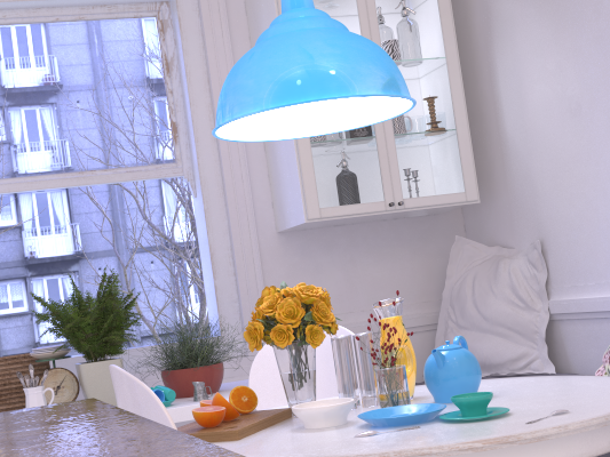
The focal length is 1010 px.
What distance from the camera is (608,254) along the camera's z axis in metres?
3.93

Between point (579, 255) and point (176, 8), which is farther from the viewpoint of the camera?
point (176, 8)

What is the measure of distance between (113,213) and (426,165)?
3824 mm

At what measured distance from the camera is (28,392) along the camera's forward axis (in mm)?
3341

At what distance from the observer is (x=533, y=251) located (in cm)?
436

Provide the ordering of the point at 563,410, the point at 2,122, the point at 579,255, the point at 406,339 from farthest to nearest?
the point at 2,122, the point at 579,255, the point at 406,339, the point at 563,410

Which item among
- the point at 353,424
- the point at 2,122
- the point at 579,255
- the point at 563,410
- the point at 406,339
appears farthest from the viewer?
the point at 2,122

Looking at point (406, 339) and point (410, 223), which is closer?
point (406, 339)

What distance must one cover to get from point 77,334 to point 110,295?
7.4 inches

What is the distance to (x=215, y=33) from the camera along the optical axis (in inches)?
181

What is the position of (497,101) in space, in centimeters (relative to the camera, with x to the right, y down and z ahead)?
(84, -56, 455)

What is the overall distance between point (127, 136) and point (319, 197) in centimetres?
96

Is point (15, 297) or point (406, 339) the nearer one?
point (406, 339)

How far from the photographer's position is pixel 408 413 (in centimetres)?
231

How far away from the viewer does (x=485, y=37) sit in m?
4.59

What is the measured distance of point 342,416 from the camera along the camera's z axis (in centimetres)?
230

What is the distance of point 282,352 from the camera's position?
259 centimetres

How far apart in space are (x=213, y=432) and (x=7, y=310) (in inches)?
215

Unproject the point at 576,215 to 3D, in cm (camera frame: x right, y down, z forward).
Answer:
(107, -5, 409)

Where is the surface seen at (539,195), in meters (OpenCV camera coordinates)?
(0.97, -0.13, 4.32)

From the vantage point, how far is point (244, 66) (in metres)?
2.69

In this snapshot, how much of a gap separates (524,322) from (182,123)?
1755 mm

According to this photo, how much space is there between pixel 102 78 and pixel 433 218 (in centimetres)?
168
